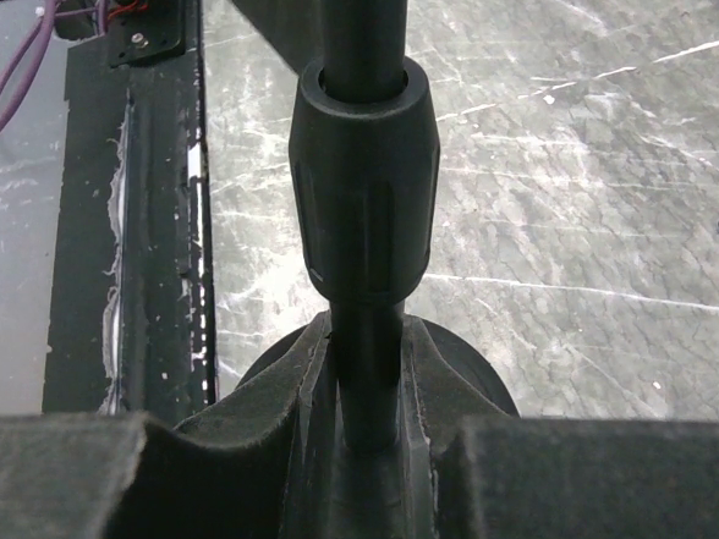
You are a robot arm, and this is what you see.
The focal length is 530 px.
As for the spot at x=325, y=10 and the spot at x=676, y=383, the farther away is the spot at x=676, y=383.
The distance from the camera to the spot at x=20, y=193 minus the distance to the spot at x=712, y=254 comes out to 14.8 centimeters.
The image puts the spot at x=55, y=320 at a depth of 38.5 centimeters.
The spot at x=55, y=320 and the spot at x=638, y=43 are 45.8 centimeters apart.
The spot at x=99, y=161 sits 43.5 centimeters from the camera.
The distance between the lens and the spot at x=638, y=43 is 36.3 centimeters.
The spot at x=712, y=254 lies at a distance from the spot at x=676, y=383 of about 8.1 centimeters.
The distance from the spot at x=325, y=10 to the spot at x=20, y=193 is 46.1 centimeters.
